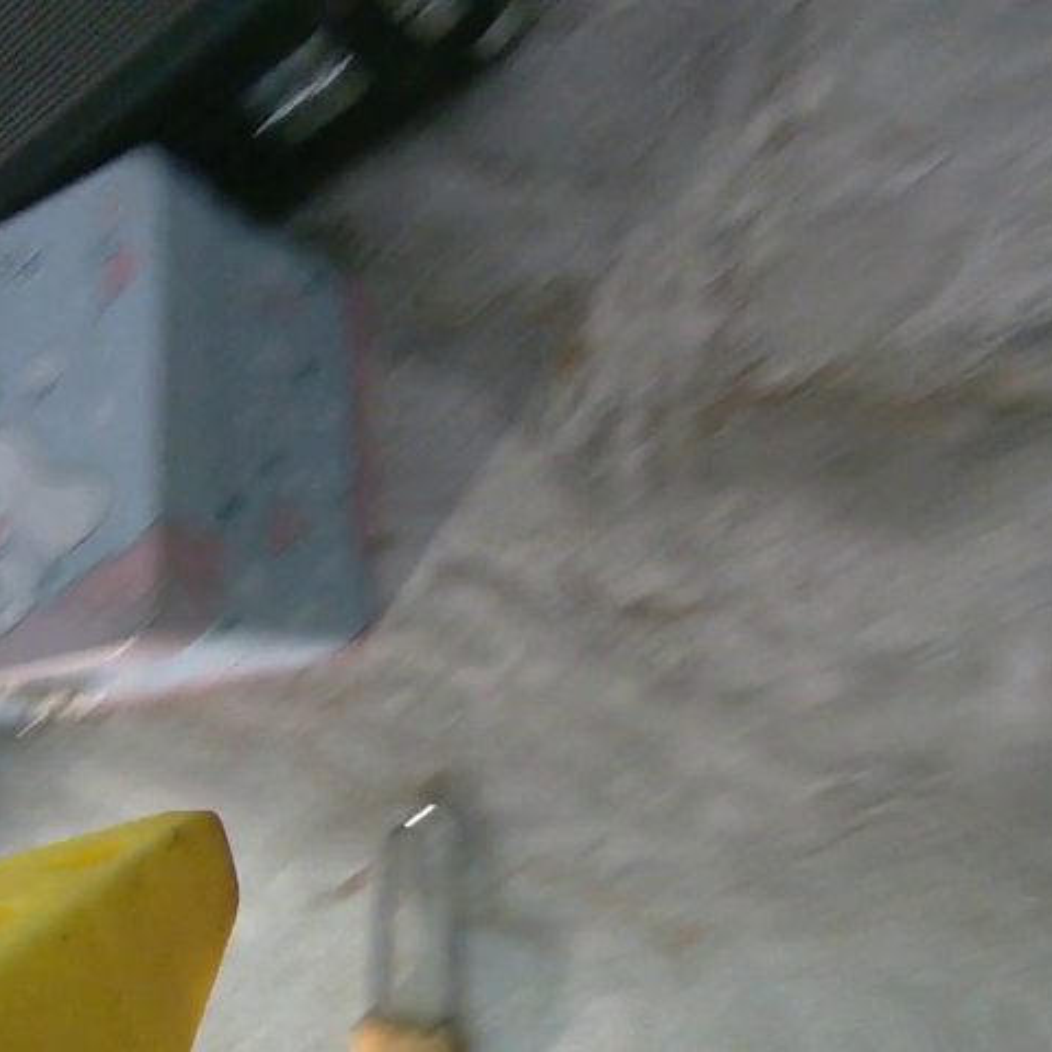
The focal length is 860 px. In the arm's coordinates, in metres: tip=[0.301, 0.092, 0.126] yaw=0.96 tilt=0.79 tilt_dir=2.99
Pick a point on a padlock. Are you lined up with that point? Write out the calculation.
Padlock: at (413, 932)
Where the gripper would land if it went straight down: (852, 788)
Offset right in the image ≈ -0.121 m
Offset up in the image ≈ -0.040 m
Image right, in the arm's axes = (cos(yaw), sin(yaw)) = (cos(0.96), sin(0.96)) = (0.574, 0.819)
Image up, in the arm's axes = (-sin(yaw), cos(yaw)) = (-0.819, 0.574)
Move = offset right · image right + offset up · image up = -0.121 · (0.574, 0.819) + (-0.040) · (-0.819, 0.574) = (-0.037, -0.122) m
Goal = tip + move = (0.301, 0.092) + (-0.037, -0.122) = (0.264, -0.030) m
Distance to move = √((-0.037)² + (-0.122)²) = 0.127 m
Lined up (within 0.02 m)? 0.127 ≥ 0.02, so no
